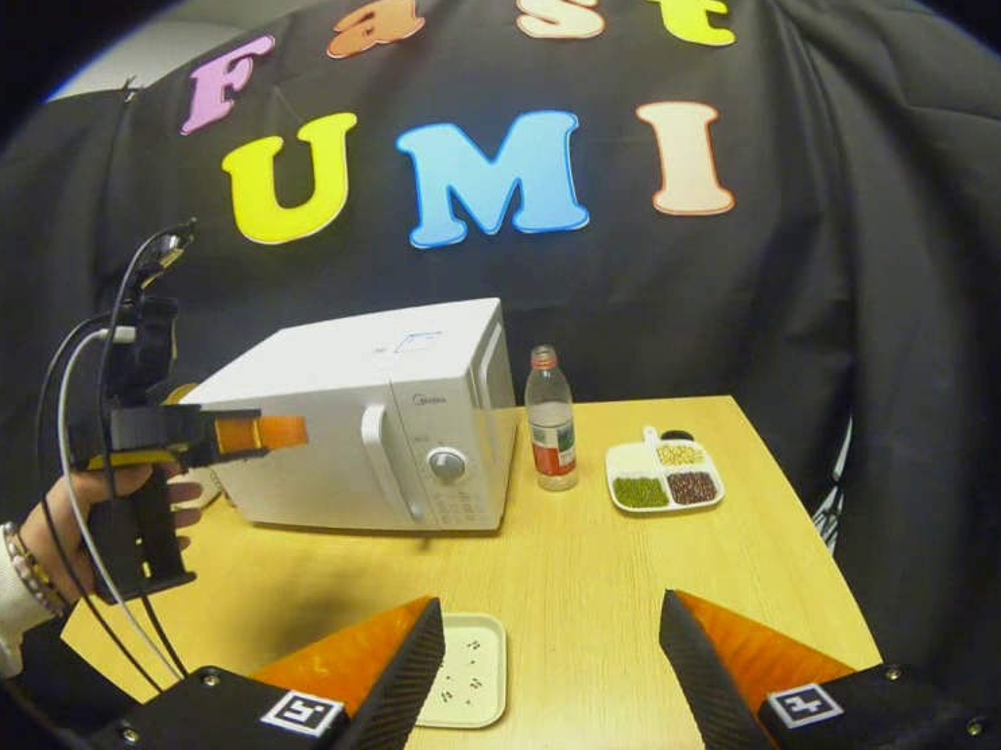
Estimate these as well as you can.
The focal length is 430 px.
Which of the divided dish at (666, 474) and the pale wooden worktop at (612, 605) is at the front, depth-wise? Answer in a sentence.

In the depth comparison of the divided dish at (666, 474) and the pale wooden worktop at (612, 605), the closer one is the pale wooden worktop.

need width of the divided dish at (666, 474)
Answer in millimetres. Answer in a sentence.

From the image, the width of the divided dish at (666, 474) is estimated at 163 millimetres.

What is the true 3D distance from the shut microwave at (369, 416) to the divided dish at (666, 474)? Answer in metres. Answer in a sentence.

The segment joining the shut microwave at (369, 416) and the divided dish at (666, 474) has a length of 0.393 metres.

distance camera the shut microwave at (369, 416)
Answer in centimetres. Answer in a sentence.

The z-distance from the camera to the shut microwave at (369, 416) is 42.2 centimetres.

